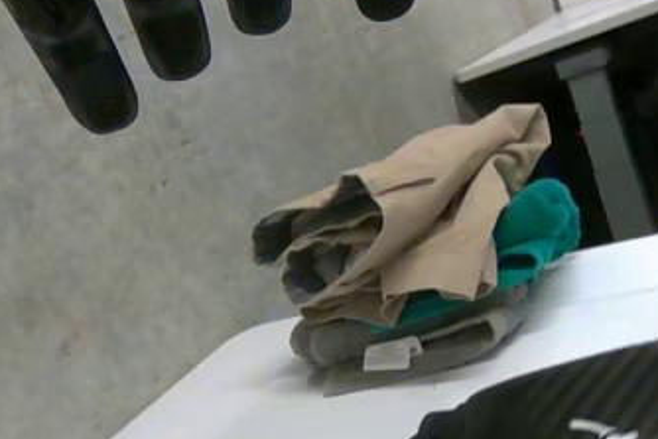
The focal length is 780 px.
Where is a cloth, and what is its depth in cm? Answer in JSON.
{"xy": [398, 227], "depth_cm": 56.7}
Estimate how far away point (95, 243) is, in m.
0.839
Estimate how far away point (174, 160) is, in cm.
96.4
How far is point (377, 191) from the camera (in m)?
0.559
